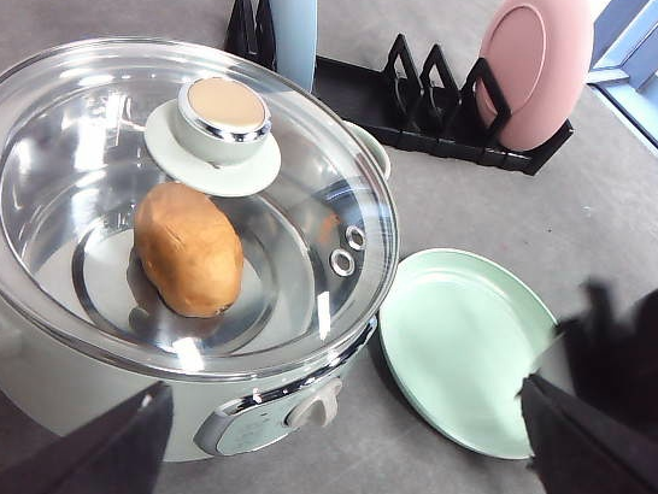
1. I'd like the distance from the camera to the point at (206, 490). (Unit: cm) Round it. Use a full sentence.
The image puts the point at (206, 490) at a depth of 35 cm.
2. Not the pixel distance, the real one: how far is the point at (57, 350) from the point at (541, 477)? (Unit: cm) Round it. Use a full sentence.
Measured in 3D, the distance from the point at (57, 350) to the point at (541, 477) is 21 cm.
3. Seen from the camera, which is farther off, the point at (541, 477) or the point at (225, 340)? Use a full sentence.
Of the point at (541, 477) and the point at (225, 340), the one farther from the camera is the point at (225, 340).
